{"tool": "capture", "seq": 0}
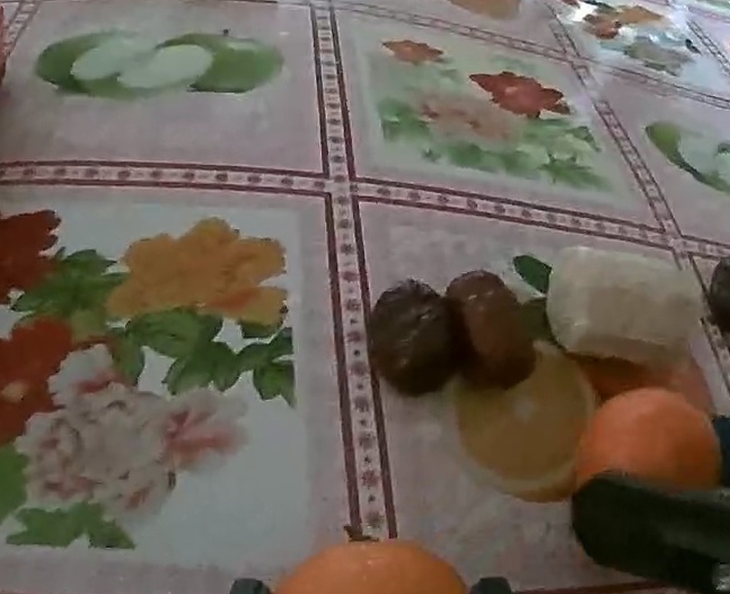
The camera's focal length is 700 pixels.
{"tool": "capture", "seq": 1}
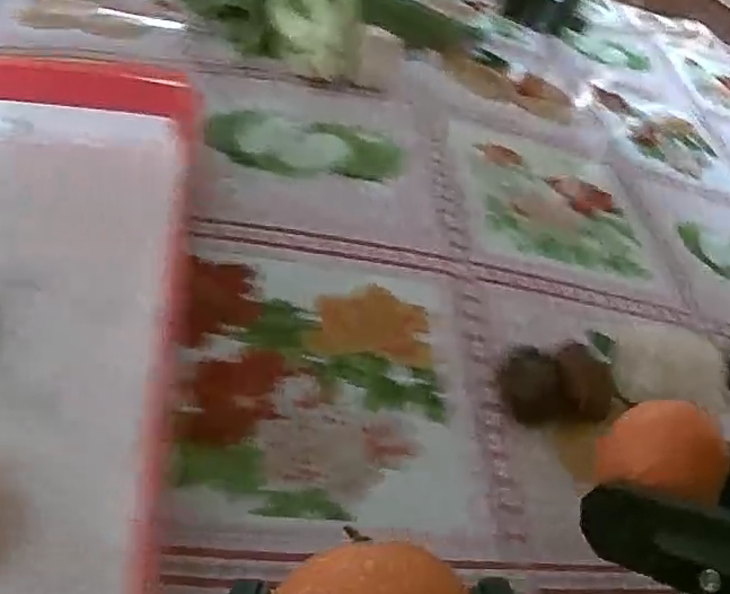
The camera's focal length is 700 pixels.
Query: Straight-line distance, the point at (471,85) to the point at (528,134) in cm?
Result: 4.9
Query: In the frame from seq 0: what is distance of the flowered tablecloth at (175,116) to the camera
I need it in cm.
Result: 20.7
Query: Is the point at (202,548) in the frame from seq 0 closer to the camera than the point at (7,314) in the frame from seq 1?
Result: Yes.
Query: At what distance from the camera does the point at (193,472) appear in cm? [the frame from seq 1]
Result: 17.3
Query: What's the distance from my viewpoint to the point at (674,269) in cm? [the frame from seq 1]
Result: 31.6
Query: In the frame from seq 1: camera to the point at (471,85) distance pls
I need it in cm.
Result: 38.4
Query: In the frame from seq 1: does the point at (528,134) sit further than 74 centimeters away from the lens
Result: No.
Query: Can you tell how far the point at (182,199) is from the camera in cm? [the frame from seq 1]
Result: 19.9
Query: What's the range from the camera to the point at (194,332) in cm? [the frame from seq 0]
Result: 15.8
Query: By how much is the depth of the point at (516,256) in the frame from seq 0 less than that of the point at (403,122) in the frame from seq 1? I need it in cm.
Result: 12.7
